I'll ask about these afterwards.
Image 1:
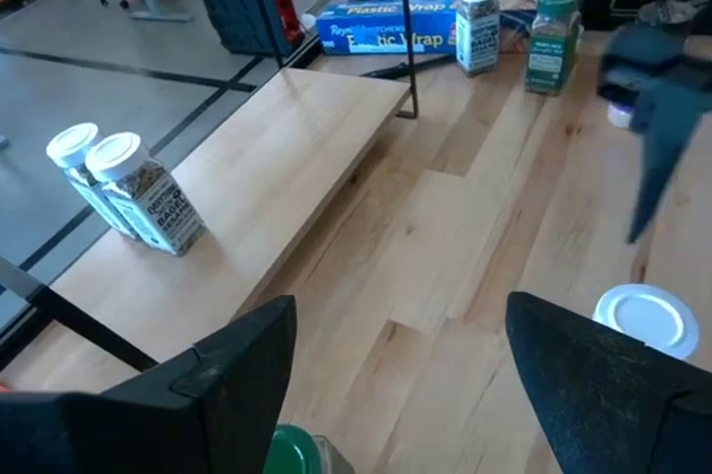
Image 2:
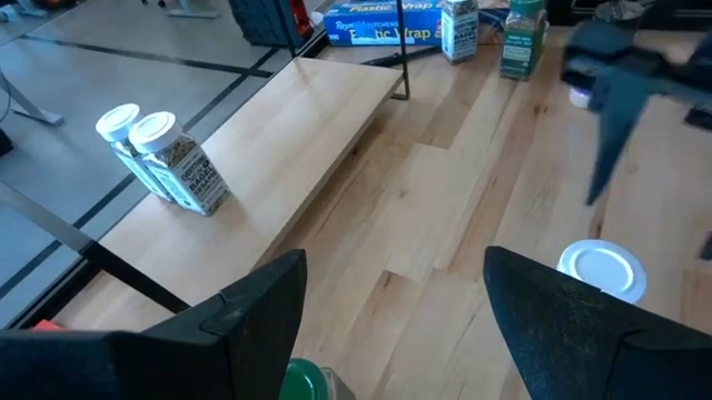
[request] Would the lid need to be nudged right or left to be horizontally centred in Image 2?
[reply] Left
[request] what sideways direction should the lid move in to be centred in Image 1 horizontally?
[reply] Left
